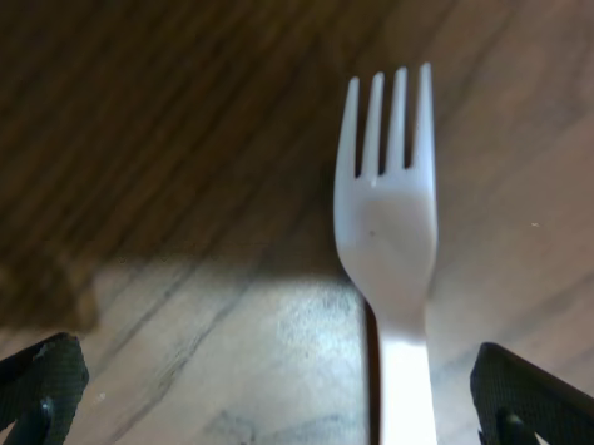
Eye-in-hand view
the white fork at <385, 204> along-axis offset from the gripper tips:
2.2 cm
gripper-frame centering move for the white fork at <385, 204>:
Right by 2.8 cm, up by 3.3 cm
